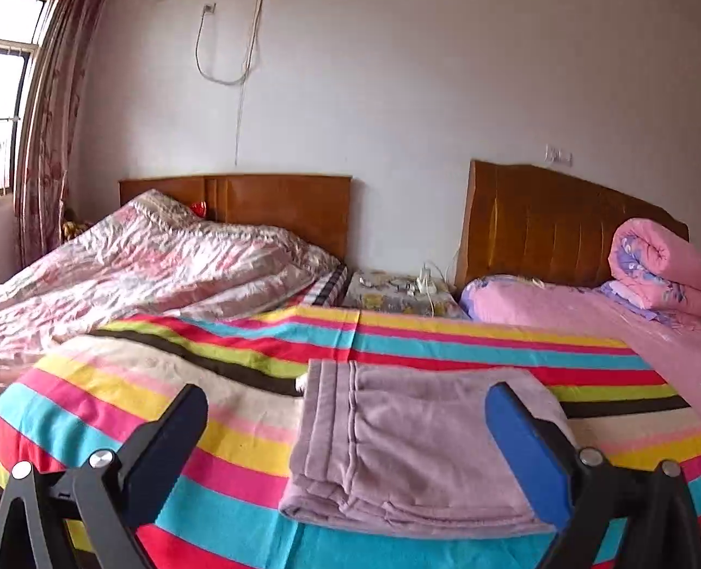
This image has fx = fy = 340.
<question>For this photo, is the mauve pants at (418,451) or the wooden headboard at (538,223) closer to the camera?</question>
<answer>the mauve pants</answer>
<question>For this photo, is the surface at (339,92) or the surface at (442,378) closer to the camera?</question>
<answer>the surface at (442,378)</answer>
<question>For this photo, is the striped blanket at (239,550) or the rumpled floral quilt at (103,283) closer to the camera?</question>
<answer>the striped blanket</answer>
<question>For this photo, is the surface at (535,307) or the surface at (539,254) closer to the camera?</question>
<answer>the surface at (535,307)</answer>
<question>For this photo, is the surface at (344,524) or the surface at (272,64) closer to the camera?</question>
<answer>the surface at (344,524)</answer>
